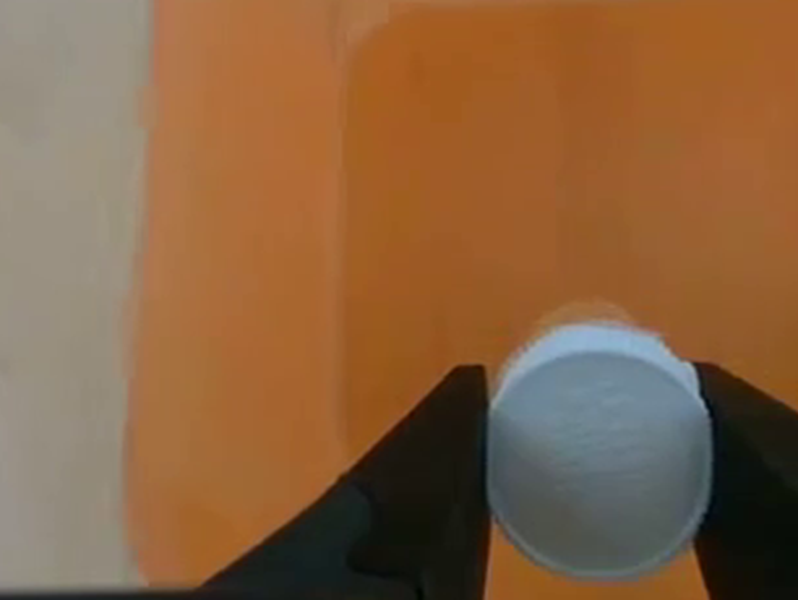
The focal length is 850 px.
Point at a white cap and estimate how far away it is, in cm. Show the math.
Pixel: (598, 450)
Edges: (599, 324), (599, 577)
Apparent size = 577 - 324 = 253 px
Actual size ≈ 2.6 cm
Depth = focal length · actual size / apparent size = 850 · 2.6 / 253 = 8.7 cm
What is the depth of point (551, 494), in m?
0.09
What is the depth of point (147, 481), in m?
0.17
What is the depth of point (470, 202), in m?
0.18
